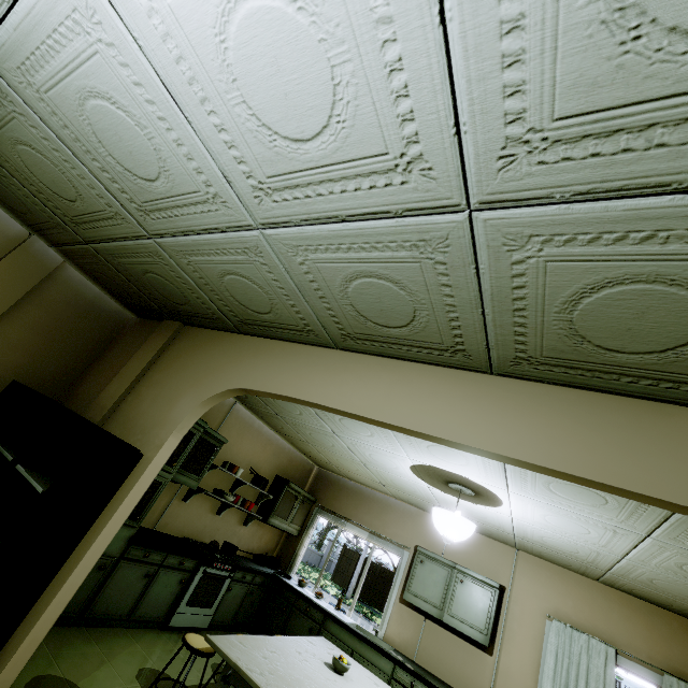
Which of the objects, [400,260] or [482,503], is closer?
[400,260]

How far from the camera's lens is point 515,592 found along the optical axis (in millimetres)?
4965

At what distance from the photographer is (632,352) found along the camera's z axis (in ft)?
4.29

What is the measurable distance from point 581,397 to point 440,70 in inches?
57.8

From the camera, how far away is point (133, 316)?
394 centimetres

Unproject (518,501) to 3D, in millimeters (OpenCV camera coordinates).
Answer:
(1704, 1536, 3355)

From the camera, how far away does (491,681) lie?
4.52m

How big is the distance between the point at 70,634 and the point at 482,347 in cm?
455

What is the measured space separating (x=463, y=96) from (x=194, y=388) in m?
2.58

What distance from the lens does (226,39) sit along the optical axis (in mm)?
1020

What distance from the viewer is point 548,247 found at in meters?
1.11

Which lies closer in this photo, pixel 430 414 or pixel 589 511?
pixel 430 414

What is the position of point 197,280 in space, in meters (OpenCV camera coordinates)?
(-1.04, -0.45, 2.44)

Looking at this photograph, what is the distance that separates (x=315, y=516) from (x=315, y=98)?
7.06 metres

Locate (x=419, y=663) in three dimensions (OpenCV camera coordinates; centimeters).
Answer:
(108, 455, 489)

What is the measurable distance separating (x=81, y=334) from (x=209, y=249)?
252cm

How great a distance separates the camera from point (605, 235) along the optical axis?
1008 millimetres

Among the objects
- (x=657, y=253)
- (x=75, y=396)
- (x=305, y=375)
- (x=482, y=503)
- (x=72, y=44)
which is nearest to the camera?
(x=657, y=253)

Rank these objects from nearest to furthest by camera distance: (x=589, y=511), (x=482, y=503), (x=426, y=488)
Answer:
(x=589, y=511)
(x=482, y=503)
(x=426, y=488)

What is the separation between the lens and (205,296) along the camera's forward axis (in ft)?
8.54

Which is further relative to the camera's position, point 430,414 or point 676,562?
point 676,562

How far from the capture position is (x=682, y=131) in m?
0.76

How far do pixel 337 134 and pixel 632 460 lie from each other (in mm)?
1664
